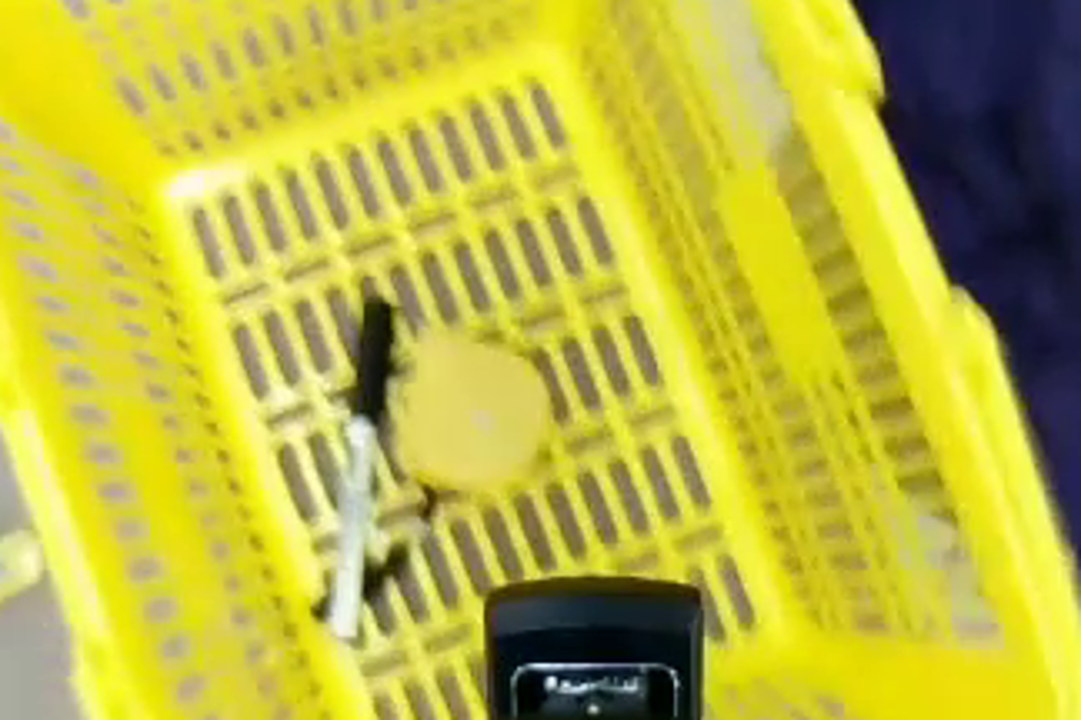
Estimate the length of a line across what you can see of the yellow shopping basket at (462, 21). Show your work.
Physical size ≈ 25.5 cm
Edges: (44, 546), (921, 232)
Apparent size = √((921 − 44)² + (546 − 232)²) = 932 px
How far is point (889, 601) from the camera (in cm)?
40.7
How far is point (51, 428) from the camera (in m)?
0.303
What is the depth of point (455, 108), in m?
0.491
